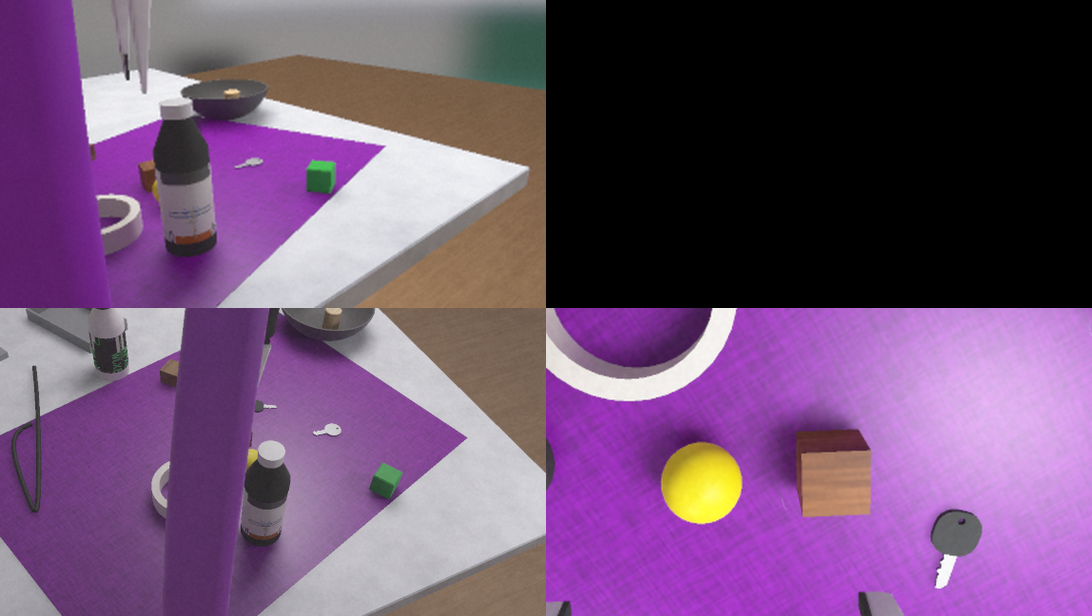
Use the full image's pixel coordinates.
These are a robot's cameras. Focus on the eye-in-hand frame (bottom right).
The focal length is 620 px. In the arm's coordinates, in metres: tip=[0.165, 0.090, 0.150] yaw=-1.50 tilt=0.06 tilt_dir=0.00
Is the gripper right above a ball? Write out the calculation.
Ball: pixel (701, 483)
Going straight down, the gripper lands at: (727, 430)
Error right in the picture ≈ -0.011 m
Error up in the picture ≈ -0.012 m
Picture right, in the arm's axes = (cos(yaw), sin(yaw)) = (cos(-1.50), sin(-1.50)) = (0.071, -0.997)
Picture up, in the arm's axes = (-sin(yaw), cos(yaw)) = (0.997, 0.071)
Move = error right × picture right + error up × picture up = -0.011 × (0.071, -0.997) + (-0.012) × (0.997, 0.071) = (-0.013, 0.010) m
Goal = tip + move = (0.165, 0.090) + (-0.013, 0.010) = (0.152, 0.100) m
Distance to move = √((-0.013)² + 0.010²) = 0.016 m
Lined up (within 0.02 m)? 0.016 < 0.02, so yes
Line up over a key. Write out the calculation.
Key: pixel (954, 540)
Going straight down, the gripper lands at: (727, 430)
Error right in the picture ≈ 0.115 m
Error up in the picture ≈ -0.062 m
Picture right, in the arm's axes = (cos(yaw), sin(yaw)) = (cos(-1.50), sin(-1.50)) = (0.071, -0.997)
Picture up, in the arm's axes = (-sin(yaw), cos(yaw)) = (0.997, 0.071)
Move = error right × picture right + error up × picture up = 0.115 × (0.071, -0.997) + (-0.062) × (0.997, 0.071) = (-0.054, -0.119) m
Goal = tip + move = (0.165, 0.090) + (-0.054, -0.119) = (0.111, -0.029) m
Distance to move = √((-0.054)² + (-0.119)²) = 0.131 m
Lined up before the move (within 0.02 m)? 0.131 ≥ 0.02, so no
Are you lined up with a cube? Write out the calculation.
Cube: pixel (833, 473)
Going straight down, the gripper lands at: (727, 430)
Error right in the picture ≈ 0.048 m
Error up in the picture ≈ -0.012 m
Picture right, in the arm's axes = (cos(yaw), sin(yaw)) = (cos(-1.50), sin(-1.50)) = (0.071, -0.997)
Picture up, in the arm's axes = (-sin(yaw), cos(yaw)) = (0.997, 0.071)
Move = error right × picture right + error up × picture up = 0.048 × (0.071, -0.997) + (-0.012) × (0.997, 0.071) = (-0.009, -0.049) m
Goal = tip + move = (0.165, 0.090) + (-0.009, -0.049) = (0.156, 0.041) m
Distance to move = √((-0.009)² + (-0.049)²) = 0.050 m
Lined up (within 0.02 m)? 0.050 ≥ 0.02, so no
